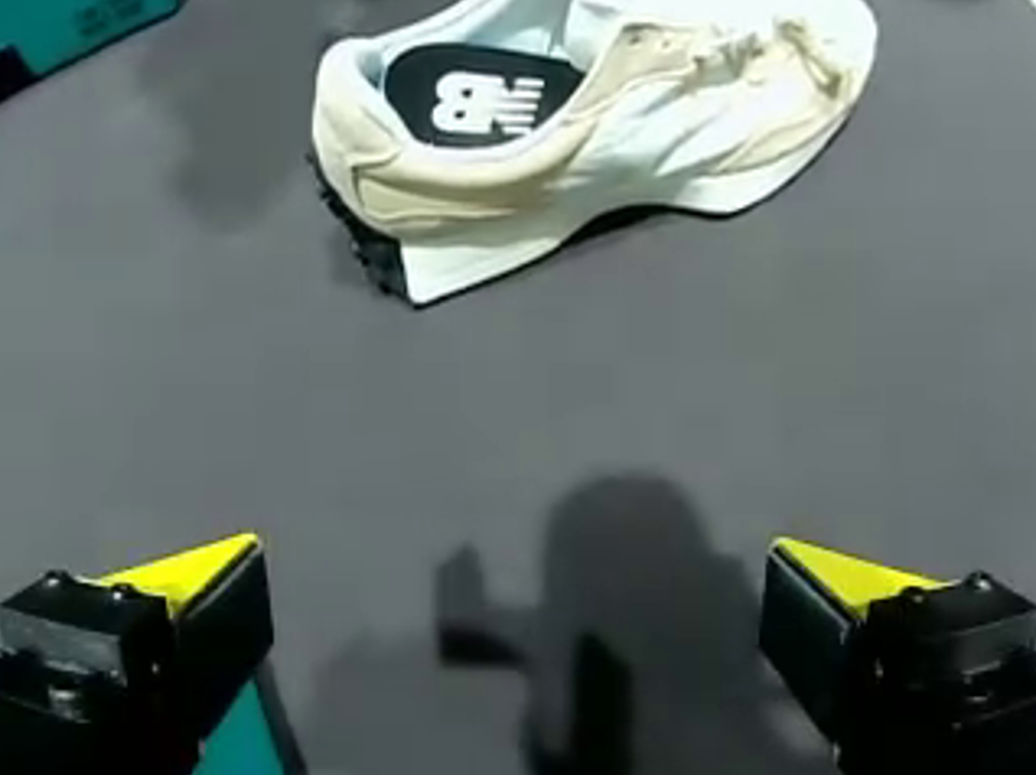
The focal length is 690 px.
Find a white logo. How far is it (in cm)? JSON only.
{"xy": [480, 102], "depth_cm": 26.6}
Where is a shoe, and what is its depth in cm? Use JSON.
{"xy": [630, 70], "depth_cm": 23.9}
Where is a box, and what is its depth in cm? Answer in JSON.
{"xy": [17, 11], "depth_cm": 32.5}
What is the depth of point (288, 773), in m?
0.23
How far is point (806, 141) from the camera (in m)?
0.31
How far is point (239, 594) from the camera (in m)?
0.09
